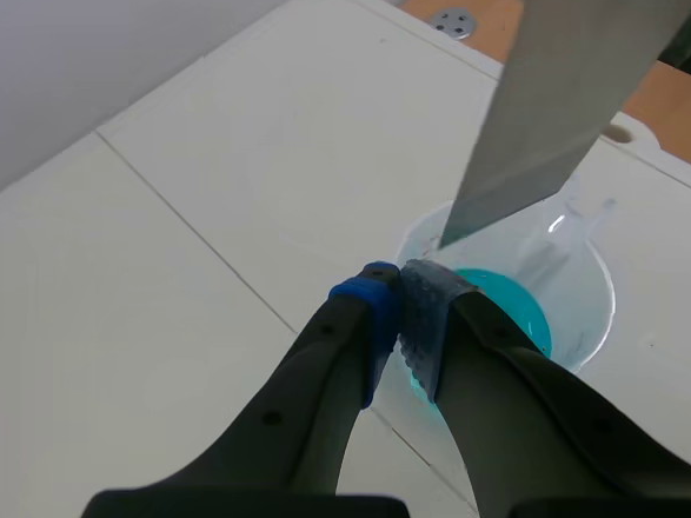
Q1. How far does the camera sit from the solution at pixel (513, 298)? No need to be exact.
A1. 0.26 m.

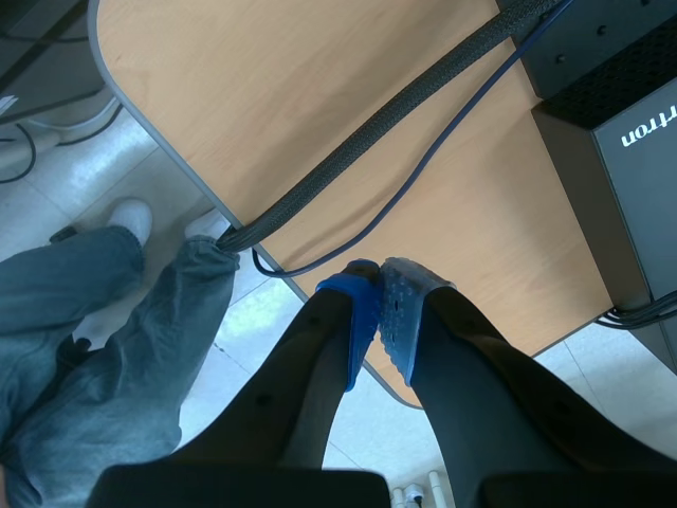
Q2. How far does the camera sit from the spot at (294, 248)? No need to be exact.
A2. 0.34 m.

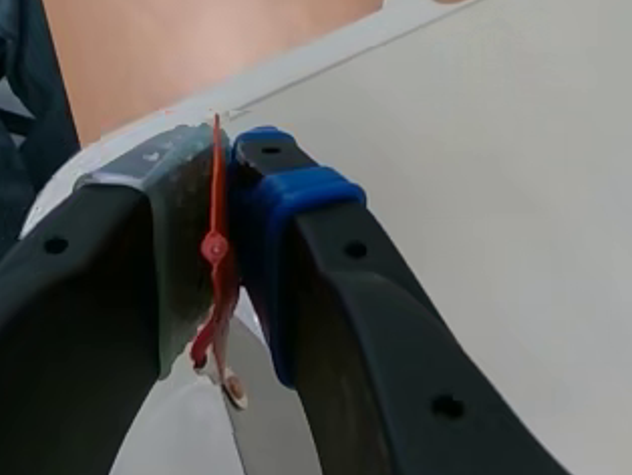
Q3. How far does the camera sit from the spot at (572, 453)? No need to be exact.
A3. 0.27 m.

